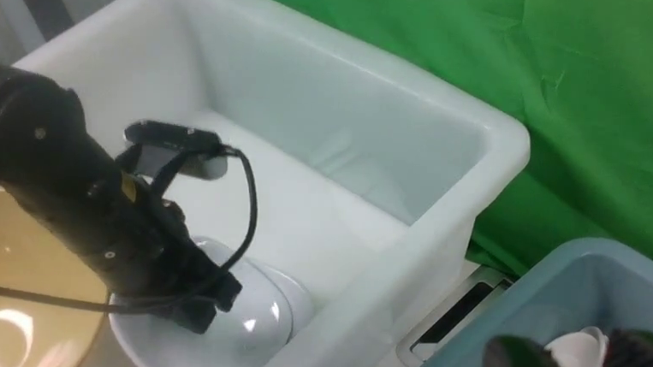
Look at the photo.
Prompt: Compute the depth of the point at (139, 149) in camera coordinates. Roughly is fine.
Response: 20 inches

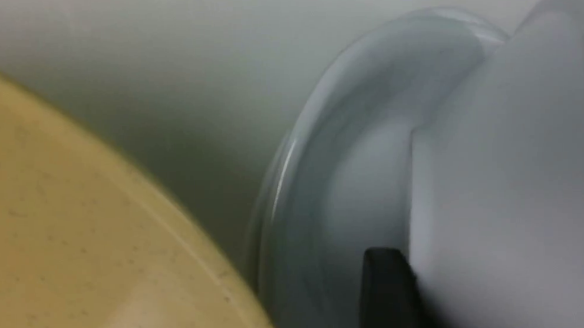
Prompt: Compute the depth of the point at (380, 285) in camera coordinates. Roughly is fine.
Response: 4 inches

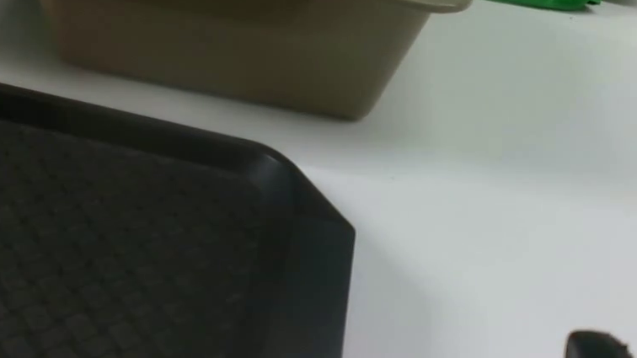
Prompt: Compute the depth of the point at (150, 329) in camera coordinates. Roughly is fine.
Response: 11 inches

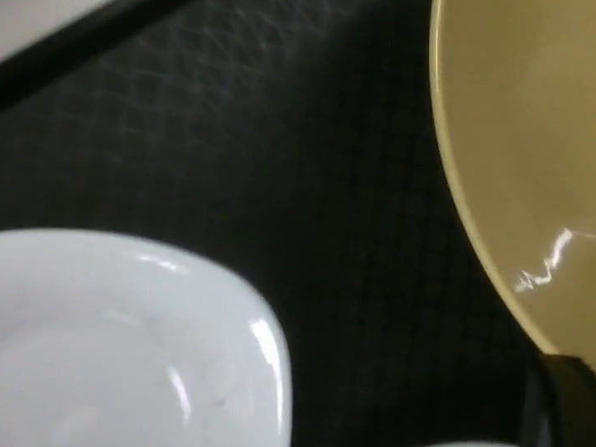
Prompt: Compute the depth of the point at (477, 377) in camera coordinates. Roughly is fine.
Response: 11 inches

